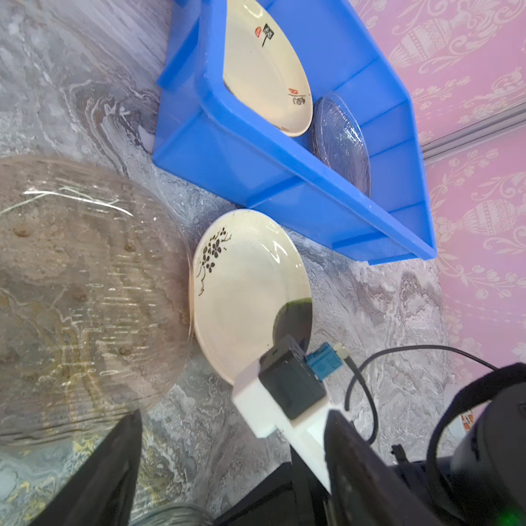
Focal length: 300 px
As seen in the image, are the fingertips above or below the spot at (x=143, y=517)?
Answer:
Above
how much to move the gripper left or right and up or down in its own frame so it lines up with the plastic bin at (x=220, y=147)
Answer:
Left: 0.006 metres, up: 0.060 metres
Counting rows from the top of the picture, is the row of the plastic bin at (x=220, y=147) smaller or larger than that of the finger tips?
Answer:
Smaller
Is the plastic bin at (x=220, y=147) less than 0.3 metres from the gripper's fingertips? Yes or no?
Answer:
Yes
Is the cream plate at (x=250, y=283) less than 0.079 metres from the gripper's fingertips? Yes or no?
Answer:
No
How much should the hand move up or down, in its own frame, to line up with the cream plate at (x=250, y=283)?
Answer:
Down: 0.058 metres
